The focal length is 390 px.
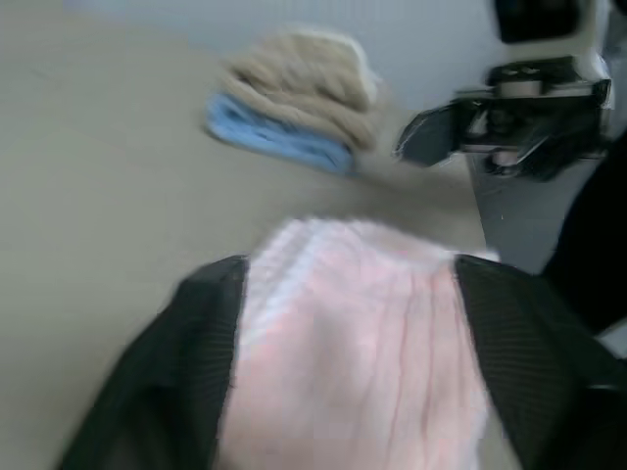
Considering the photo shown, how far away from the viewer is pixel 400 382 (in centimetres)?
17.3

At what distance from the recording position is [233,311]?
0.292 feet

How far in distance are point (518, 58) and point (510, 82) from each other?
0.025 m

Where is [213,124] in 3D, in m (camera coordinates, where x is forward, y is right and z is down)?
(0.390, -0.102, -0.114)

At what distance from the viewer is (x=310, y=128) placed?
38.2 centimetres

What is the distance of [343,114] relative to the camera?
1.212 ft

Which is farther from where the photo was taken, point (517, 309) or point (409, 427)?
point (409, 427)

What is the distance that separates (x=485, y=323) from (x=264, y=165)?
31.2 cm

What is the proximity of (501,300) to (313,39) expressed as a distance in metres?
0.422

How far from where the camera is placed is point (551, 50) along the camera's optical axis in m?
0.207

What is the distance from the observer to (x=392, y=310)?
0.210 m

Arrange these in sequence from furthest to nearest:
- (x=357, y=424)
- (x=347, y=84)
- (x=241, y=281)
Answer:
(x=347, y=84)
(x=357, y=424)
(x=241, y=281)

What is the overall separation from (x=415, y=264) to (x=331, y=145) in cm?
19.0

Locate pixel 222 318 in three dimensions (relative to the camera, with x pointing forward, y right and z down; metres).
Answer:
(0.081, -0.019, 0.017)

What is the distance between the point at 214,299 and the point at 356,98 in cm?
33.3

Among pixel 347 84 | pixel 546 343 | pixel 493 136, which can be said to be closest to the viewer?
pixel 546 343

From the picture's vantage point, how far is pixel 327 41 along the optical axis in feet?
1.404

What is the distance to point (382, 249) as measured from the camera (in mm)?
248

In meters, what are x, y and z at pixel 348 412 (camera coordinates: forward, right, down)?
(0.159, 0.014, 0.073)

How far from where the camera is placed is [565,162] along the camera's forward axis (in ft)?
0.678

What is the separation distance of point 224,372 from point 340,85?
0.336 m

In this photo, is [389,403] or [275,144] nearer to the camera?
[389,403]

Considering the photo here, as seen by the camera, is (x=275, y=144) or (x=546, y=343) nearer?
(x=546, y=343)
